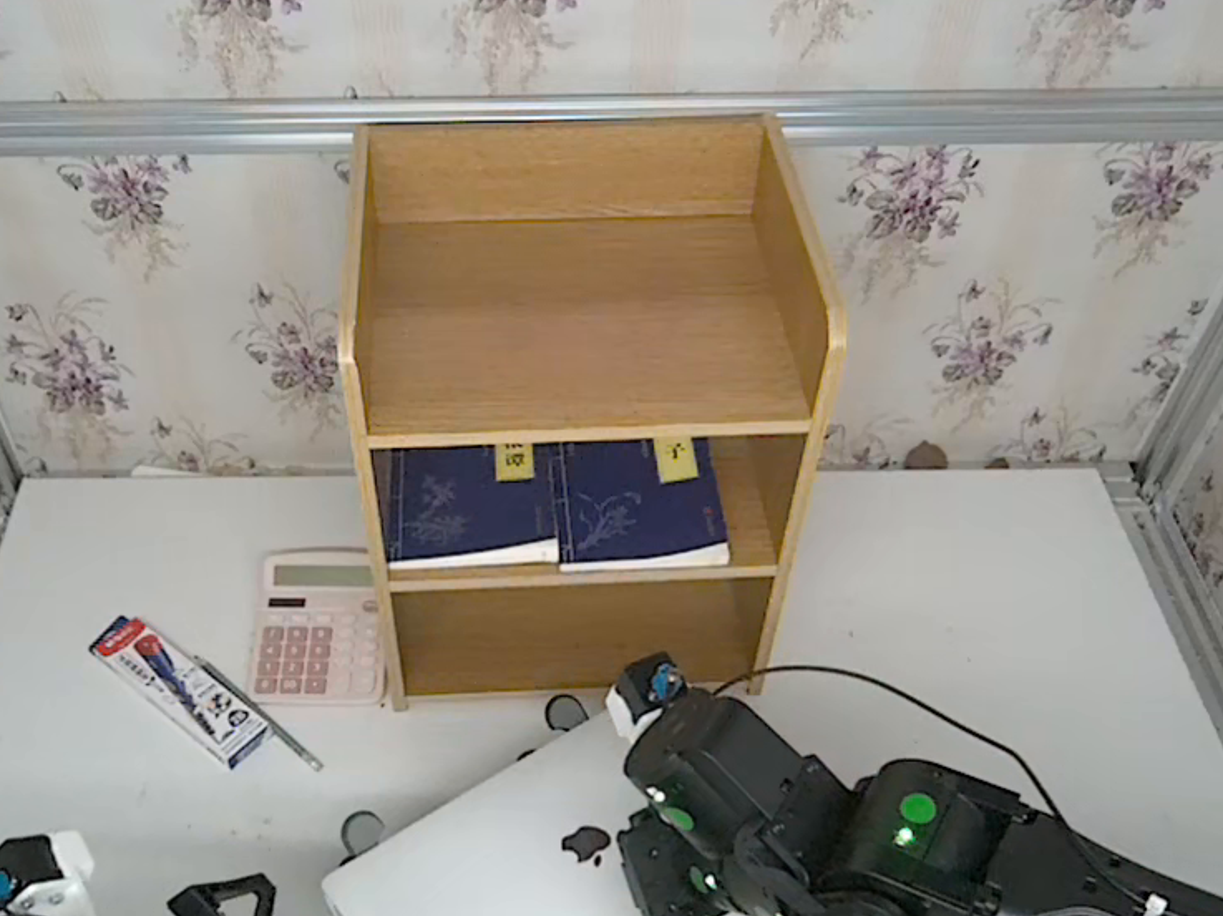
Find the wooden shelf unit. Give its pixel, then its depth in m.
(664, 286), 0.915 m
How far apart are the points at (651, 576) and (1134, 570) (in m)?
0.547
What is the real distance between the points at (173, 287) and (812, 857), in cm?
82.6
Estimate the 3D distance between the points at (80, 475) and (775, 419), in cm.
77.0
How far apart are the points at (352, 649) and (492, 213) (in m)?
0.389
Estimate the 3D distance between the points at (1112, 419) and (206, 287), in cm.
91.0
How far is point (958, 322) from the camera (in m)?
1.156
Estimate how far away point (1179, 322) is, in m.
1.154
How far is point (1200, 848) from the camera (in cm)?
97.6
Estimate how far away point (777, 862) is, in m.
0.551
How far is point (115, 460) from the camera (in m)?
1.251
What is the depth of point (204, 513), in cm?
125.5
